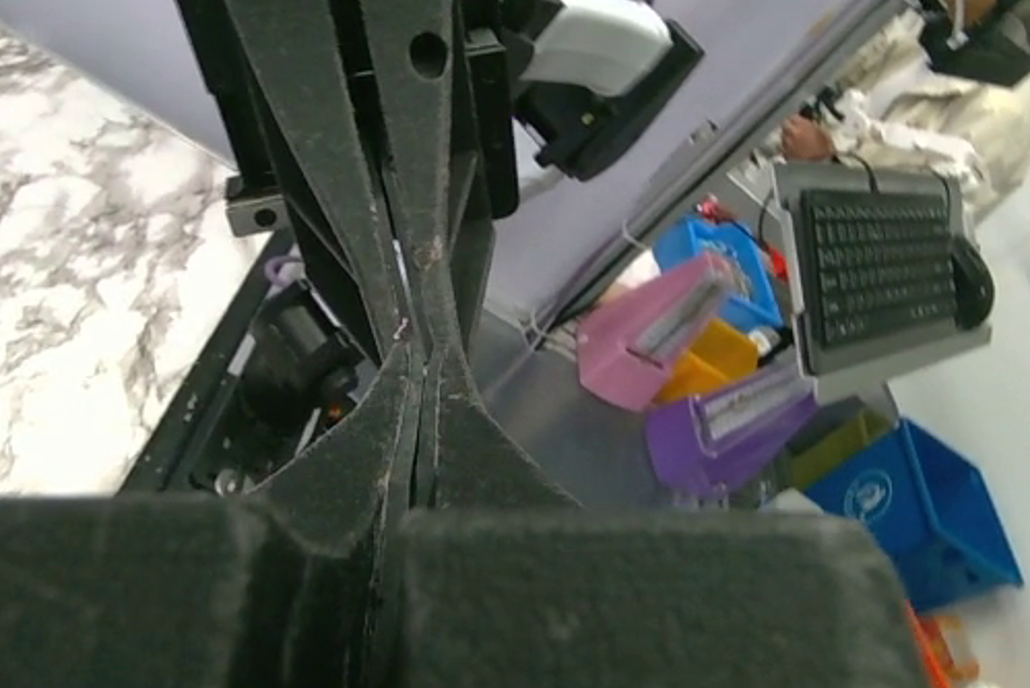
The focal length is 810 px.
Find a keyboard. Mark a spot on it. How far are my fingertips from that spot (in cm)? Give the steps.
Where the fingertips would meet: at (431, 364), depth ≈ 14.9 cm
Keyboard: at (880, 282), depth ≈ 69.9 cm
Ahead = object depth − fingertip depth = 69.9 − 14.9 = 55.0 cm
Right of the fingertips ≈ 36.7 cm
Down from the fingertips ≈ -0.1 cm
Total distance = √(ahead² + right² + down²) = √(55.0² + 36.7² + (-0.1)²) = 66.1 cm
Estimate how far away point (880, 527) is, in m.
2.095
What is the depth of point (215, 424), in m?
0.654
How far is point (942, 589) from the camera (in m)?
2.054
